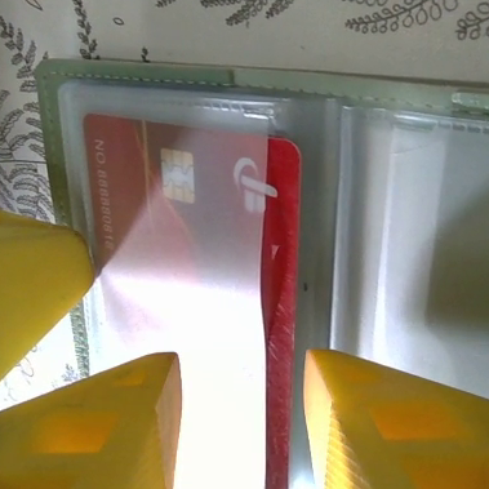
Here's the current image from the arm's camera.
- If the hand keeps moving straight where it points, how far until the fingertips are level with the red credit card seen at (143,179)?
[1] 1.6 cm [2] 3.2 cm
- 2
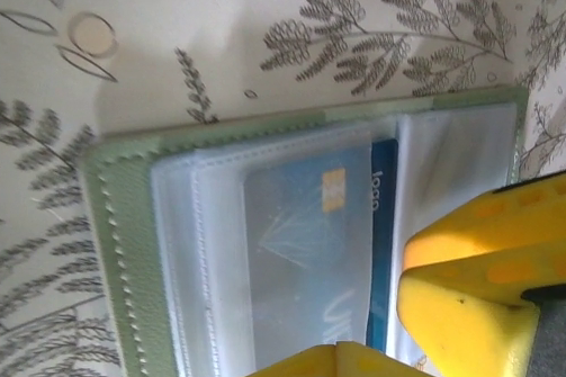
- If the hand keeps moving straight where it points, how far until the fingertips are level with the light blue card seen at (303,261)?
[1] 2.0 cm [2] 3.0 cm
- 2
